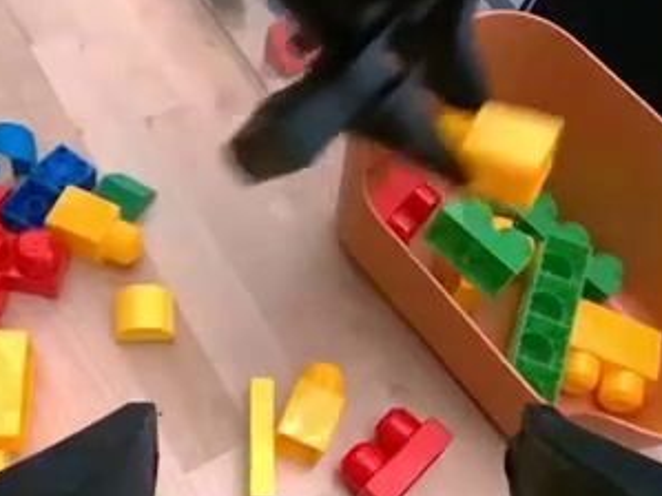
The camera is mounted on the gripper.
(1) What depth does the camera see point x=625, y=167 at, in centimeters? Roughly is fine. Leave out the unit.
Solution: 50
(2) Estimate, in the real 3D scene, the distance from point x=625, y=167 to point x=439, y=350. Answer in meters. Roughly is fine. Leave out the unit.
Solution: 0.17
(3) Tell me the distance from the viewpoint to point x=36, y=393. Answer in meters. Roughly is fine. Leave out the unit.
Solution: 0.41
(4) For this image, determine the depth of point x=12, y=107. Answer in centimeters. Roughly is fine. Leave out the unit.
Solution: 51
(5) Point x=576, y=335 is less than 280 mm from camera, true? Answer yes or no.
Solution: no
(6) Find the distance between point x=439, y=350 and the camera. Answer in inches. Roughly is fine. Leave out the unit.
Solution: 19
